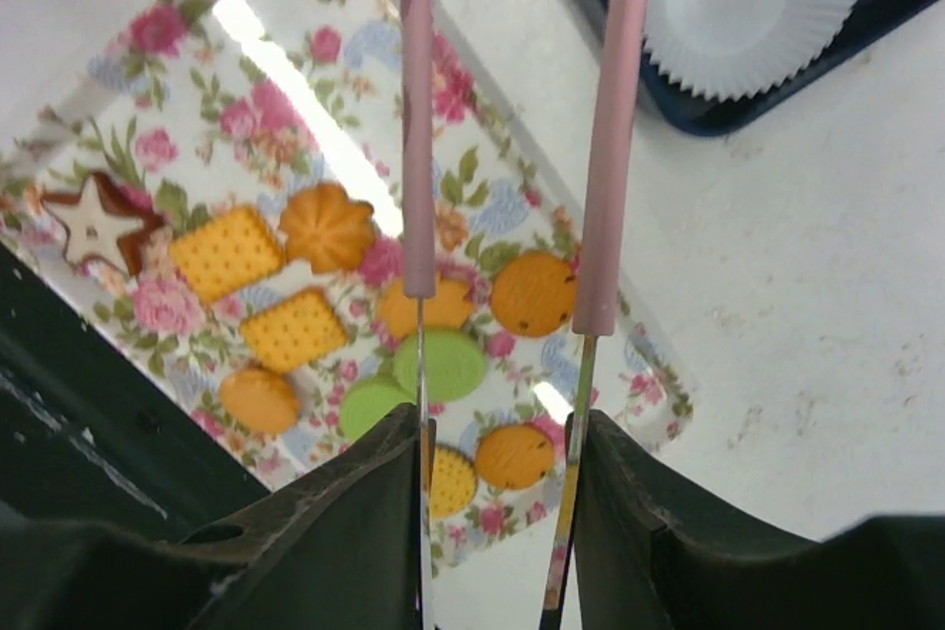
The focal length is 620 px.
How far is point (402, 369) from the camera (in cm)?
30.9
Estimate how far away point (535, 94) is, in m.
0.266
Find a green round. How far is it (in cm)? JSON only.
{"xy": [374, 397], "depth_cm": 31.4}
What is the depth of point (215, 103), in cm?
26.4
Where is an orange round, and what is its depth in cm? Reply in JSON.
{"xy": [533, 297], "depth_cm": 29.4}
